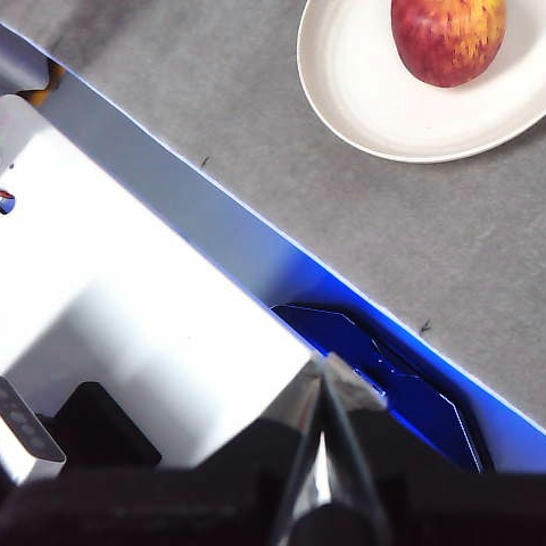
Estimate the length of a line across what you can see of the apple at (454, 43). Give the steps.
Real size ≈ 6.4 cm
Edge pixels: (395, 43), (501, 43)
Apparent size = 501 - 395 = 106 px
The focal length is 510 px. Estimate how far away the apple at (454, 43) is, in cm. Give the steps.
Distance = focal length * real size / apparent size = 510 * 6.4 / 106 = 30.8 cm
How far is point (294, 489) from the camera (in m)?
0.09
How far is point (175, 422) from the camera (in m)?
0.37
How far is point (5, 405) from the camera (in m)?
0.33
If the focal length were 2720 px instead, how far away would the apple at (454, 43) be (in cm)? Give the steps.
Distance = focal length * real size / apparent size = 2720 * 6.4 / 106 = 164.2 cm
